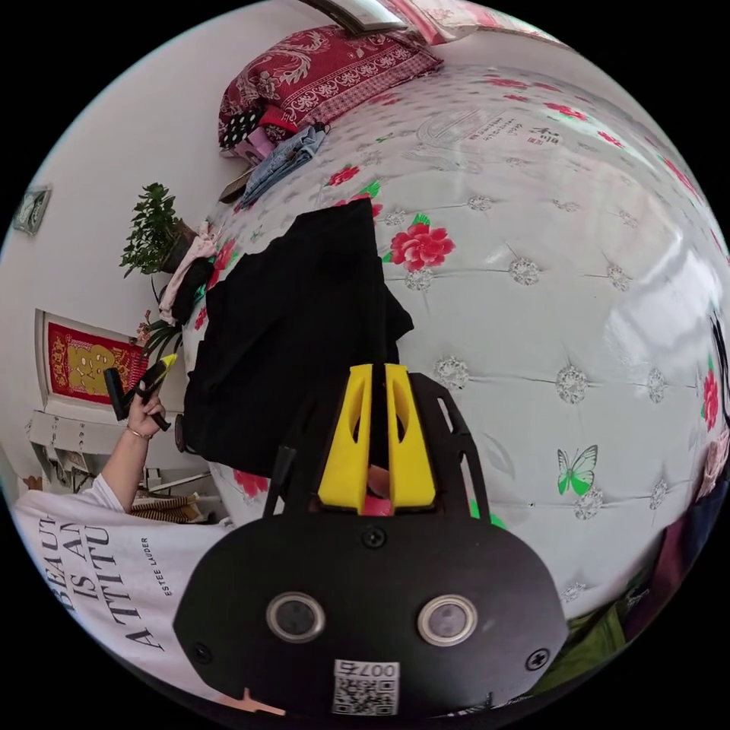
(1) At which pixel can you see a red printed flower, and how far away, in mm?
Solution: (420, 246), 236 millimeters
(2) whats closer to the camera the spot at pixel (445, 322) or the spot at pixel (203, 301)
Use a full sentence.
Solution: The spot at pixel (445, 322) and the spot at pixel (203, 301) differ in depth, and the closer of them is the spot at pixel (445, 322).
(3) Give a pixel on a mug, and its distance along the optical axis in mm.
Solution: This photo doesn't show any mug.
